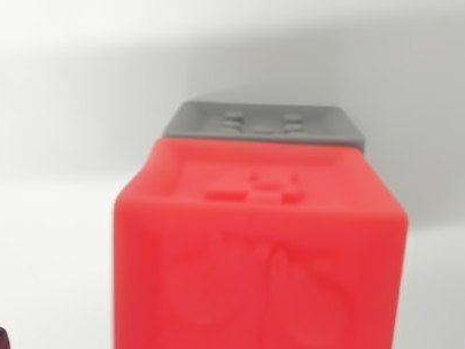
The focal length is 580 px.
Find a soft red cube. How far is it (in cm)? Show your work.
Pixel: (260, 249)
Edge pixels: (115, 292), (396, 304)
Span in the image = √((396 - 115)² + (304 - 292)²) = 281 px
Actual span ≈ 5.3 cm
Distance = focal length × actual span / span in the image = 580 × 5.3 / 281 = 10.9 cm
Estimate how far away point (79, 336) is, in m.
0.23
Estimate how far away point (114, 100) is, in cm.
20.3
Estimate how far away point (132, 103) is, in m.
0.20
